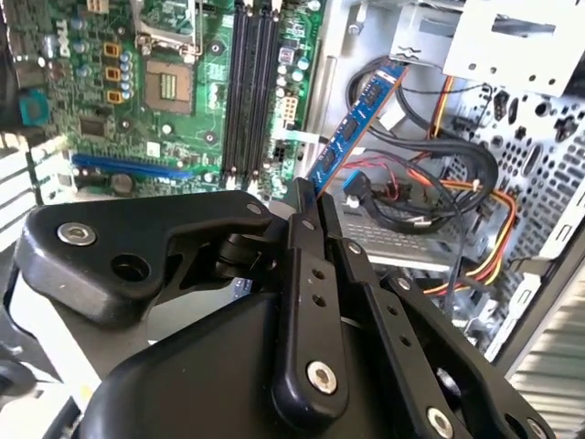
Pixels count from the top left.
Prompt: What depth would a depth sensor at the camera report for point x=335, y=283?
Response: 9.3 cm

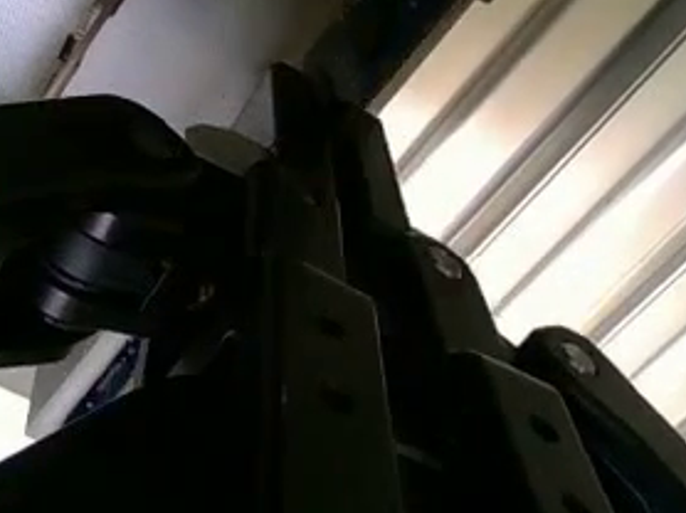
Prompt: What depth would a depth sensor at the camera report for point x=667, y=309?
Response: 21.3 cm

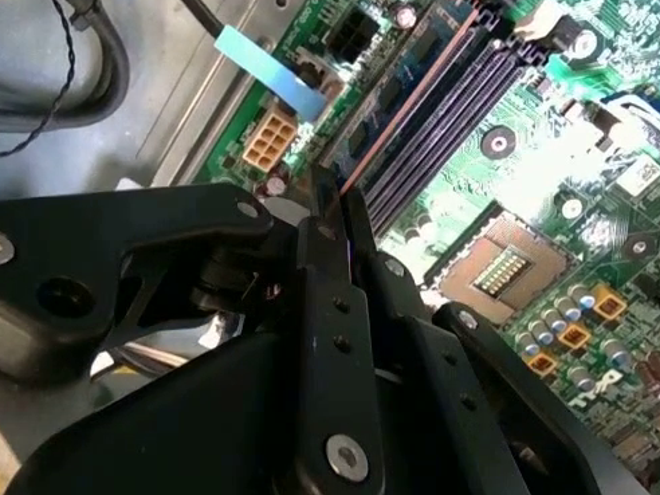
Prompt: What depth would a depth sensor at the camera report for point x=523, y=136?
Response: 18.2 cm

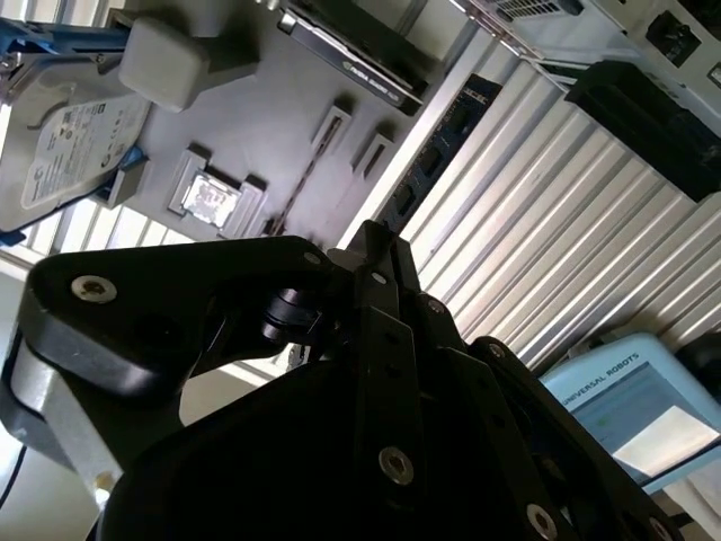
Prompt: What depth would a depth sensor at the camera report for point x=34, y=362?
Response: 6.9 cm

